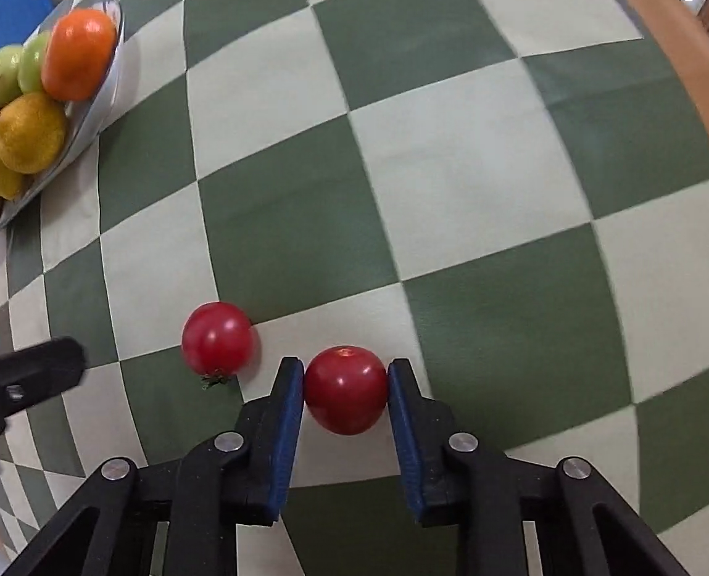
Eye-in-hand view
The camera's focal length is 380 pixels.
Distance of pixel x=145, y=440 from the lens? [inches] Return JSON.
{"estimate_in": 6.7}
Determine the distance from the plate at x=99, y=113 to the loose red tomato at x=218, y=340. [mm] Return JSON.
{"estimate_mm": 164}
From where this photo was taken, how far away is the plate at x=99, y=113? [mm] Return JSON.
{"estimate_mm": 172}
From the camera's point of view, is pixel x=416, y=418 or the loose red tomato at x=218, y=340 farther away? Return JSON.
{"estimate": "loose red tomato at x=218, y=340"}
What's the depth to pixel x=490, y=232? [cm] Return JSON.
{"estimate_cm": 13.0}
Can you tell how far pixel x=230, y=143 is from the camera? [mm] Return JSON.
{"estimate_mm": 161}
